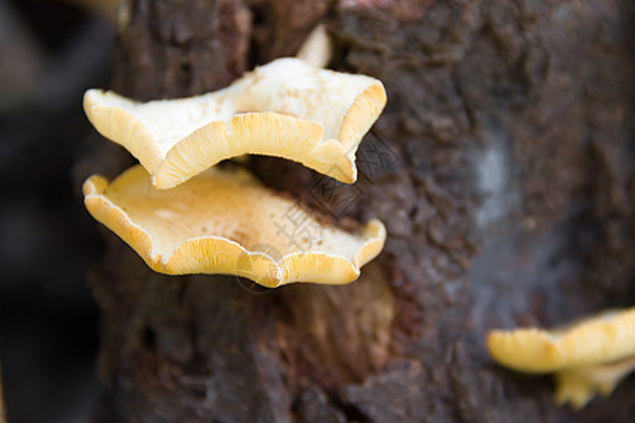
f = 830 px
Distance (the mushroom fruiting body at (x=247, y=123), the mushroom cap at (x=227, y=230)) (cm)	2.5
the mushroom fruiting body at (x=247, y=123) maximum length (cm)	4.9
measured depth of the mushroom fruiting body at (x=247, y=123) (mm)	135
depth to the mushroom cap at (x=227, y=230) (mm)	152
